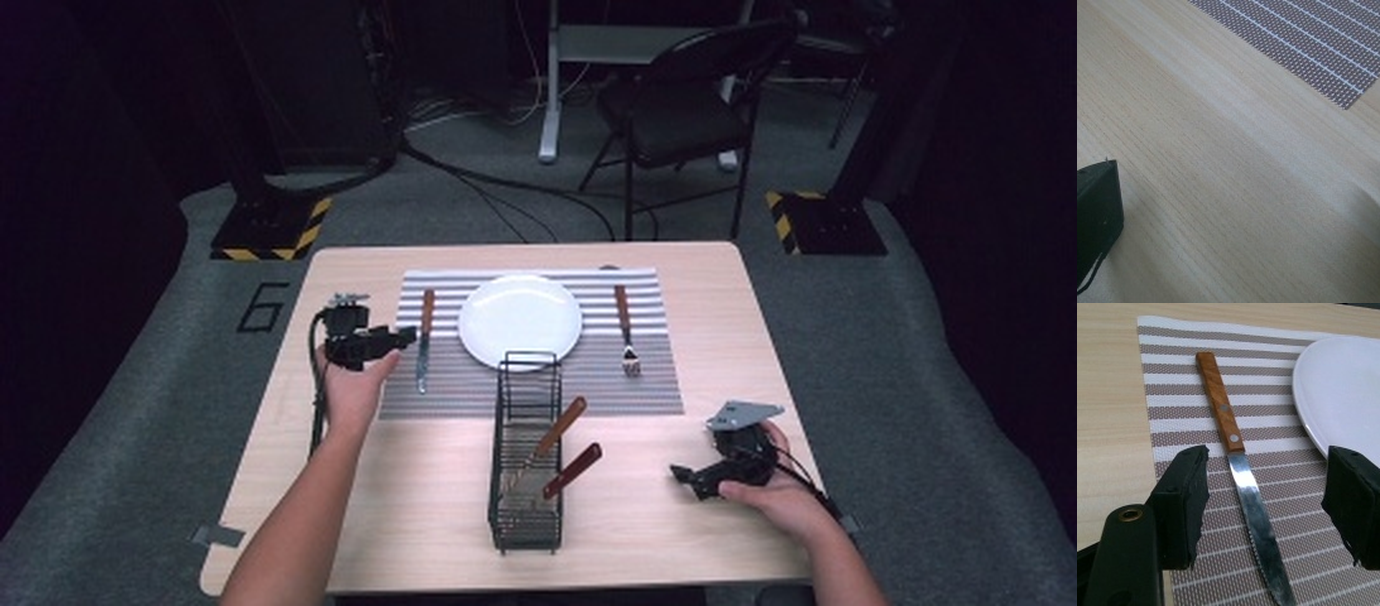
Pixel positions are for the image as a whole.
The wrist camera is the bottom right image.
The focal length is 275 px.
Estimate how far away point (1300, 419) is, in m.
0.208
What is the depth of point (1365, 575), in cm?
17.3
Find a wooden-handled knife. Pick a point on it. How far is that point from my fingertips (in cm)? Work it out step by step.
Where the fingertips would meet: pixel (1268, 472), depth ≈ 11.4 cm
Wooden-handled knife: pixel (1237, 460), depth ≈ 18.9 cm
Ahead = object depth − fingertip depth = 18.9 − 11.4 = 7.5 cm
Right of the fingertips ≈ -1.4 cm
Down from the fingertips ≈ -0.4 cm
Straight-line distance = √(ahead² + right² + down²) = √(7.5² + (-1.4)² + (-0.4)²) = 7.6 cm
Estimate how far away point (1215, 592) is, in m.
0.146
